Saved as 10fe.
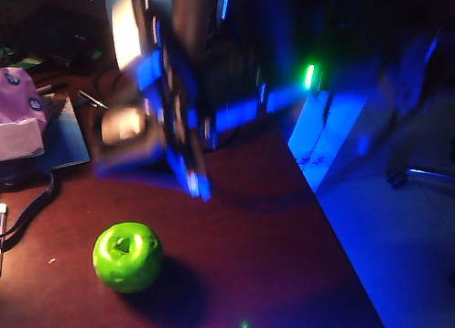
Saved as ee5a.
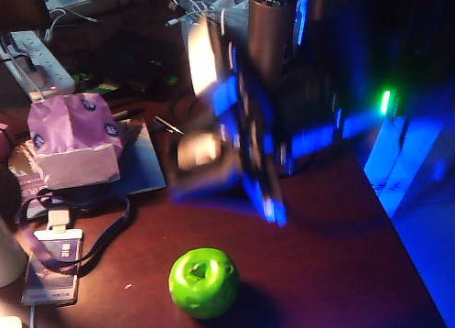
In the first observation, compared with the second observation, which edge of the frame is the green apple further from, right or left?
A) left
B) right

B

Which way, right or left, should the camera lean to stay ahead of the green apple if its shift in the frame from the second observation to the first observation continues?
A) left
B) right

A

